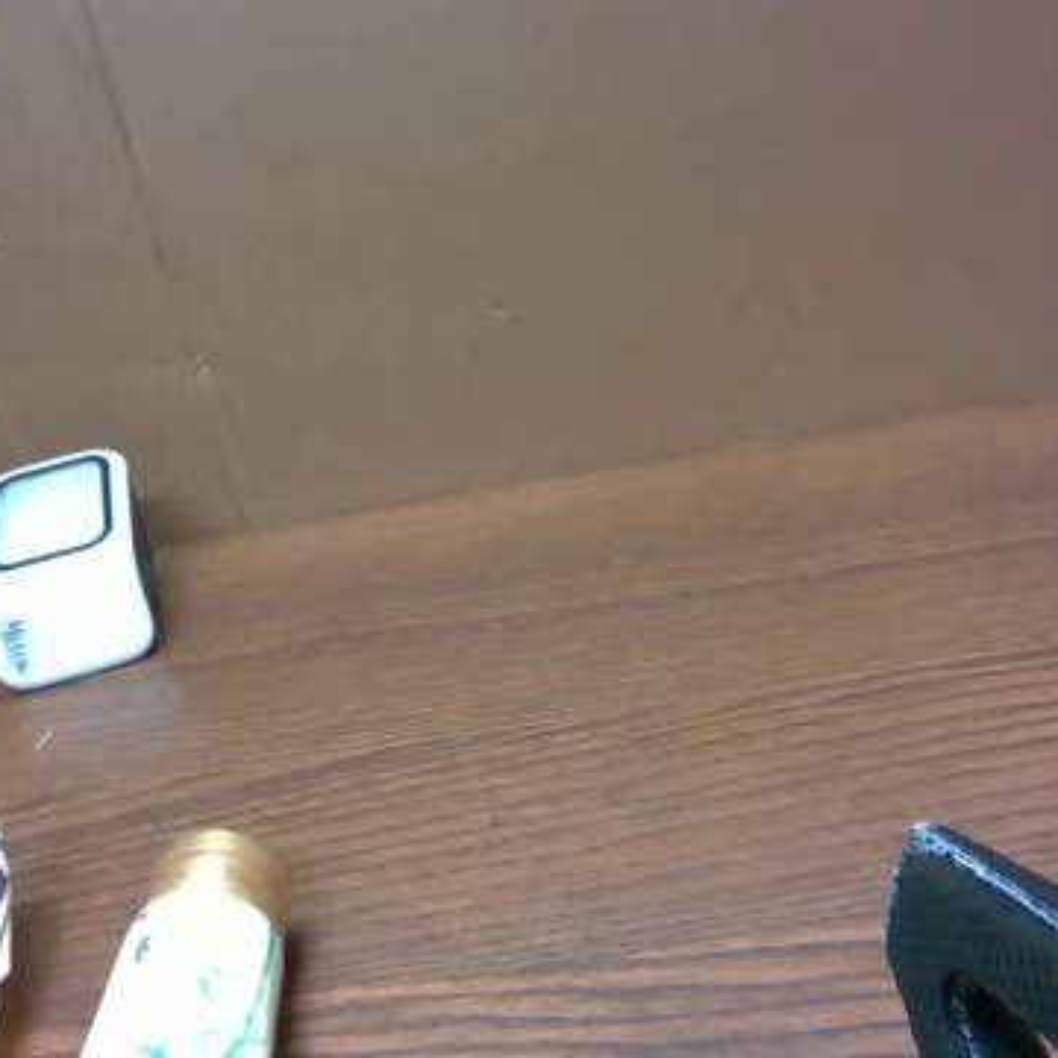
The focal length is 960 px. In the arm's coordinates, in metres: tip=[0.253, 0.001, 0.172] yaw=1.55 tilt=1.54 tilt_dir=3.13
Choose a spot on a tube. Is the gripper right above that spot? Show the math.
Tube: pixel (192, 988)
Spot straight below the gripper: below the picture
Error right in the picture ≈ -0.097 m
Error up in the picture ≈ 0.111 m
Picture right, in the arm's axes = (cos(yaw), sin(yaw)) = (cos(1.55), sin(1.55)) = (0.021, 1.000)
Picture up, in the arm's axes = (-sin(yaw), cos(yaw)) = (-1.000, 0.021)
Move = error right · picture right + error up · picture up = -0.097 · (0.021, 1.000) + 0.111 · (-1.000, 0.021) = (-0.113, -0.095) m
New position = tip + move = (0.253, 0.001) + (-0.113, -0.095) = (0.140, -0.094) m
Distance to move = √((-0.113)² + (-0.095)²) = 0.148 m
Lined up (within 0.02 m)? 0.148 ≥ 0.02, so no
